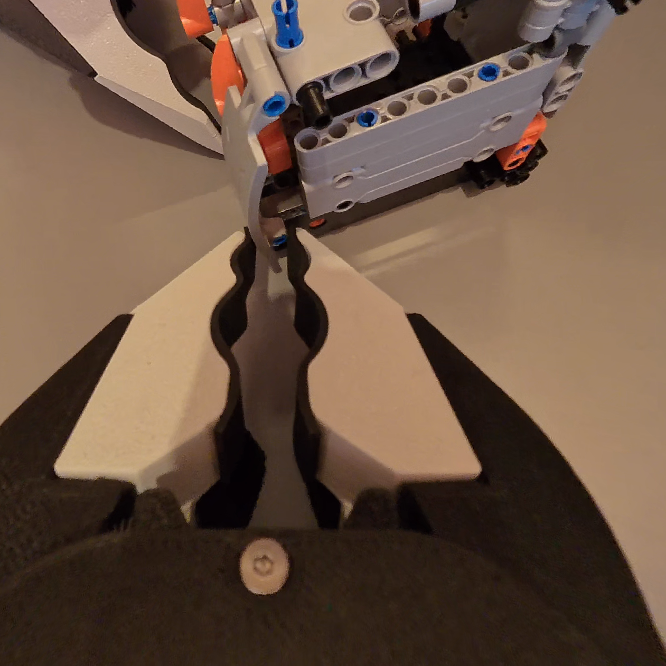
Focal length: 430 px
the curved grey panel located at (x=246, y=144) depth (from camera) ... 92 mm.
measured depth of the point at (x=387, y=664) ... 49 mm.
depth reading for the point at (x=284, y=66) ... 81 mm.
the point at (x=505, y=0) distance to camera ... 105 mm.
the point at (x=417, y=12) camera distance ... 89 mm.
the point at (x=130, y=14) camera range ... 201 mm.
